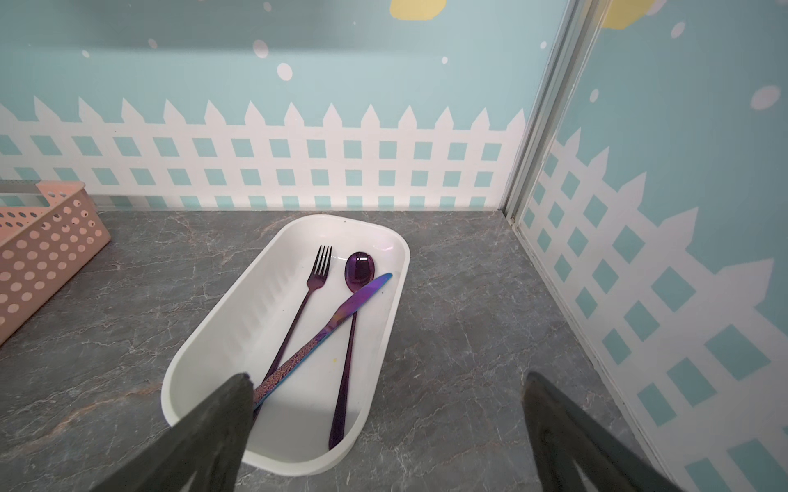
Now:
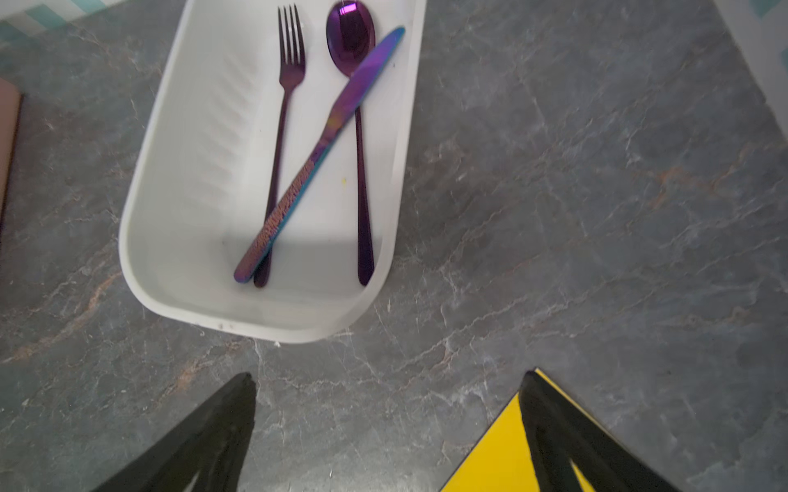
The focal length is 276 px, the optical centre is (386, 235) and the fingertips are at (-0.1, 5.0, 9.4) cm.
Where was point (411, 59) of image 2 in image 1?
[397, 292]
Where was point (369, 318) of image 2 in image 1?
[329, 487]
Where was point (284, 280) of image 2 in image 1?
[263, 435]
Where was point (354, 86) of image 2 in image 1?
[355, 299]
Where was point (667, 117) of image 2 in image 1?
[542, 364]
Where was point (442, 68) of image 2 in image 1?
[411, 302]
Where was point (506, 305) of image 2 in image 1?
out of view
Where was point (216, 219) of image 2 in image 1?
[228, 367]
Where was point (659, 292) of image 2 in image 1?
out of view
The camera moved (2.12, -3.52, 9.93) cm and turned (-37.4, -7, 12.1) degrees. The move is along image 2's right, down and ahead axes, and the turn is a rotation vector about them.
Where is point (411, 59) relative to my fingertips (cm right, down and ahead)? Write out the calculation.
Same point in image 1: (397, 292)
Lens distortion: small, but non-square pixels can throw off triangulation
Depth: about 14.8 cm
Right of the camera: about 1.3 cm
Down from the camera: about -8.9 cm
From the fingertips = (right, down, depth) - fingertips = (1.3, -8.9, 14.8) - (-0.1, 5.0, 9.4) = (1.4, -13.9, 5.4) cm
Would the fingertips close on that exact spot? no
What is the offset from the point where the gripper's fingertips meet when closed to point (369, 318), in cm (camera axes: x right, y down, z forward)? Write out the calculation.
Same point in image 1: (329, 487)
Lens distortion: small, but non-square pixels can throw off triangulation
Depth: about 19.3 cm
Right of the camera: about -1.2 cm
Down from the camera: about 5.4 cm
From the fingertips = (right, down, depth) - fingertips = (-1.2, 5.4, 19.3) - (-0.1, 5.0, 9.4) = (-1.1, 0.4, 9.9) cm
Would the fingertips close on that exact spot? no
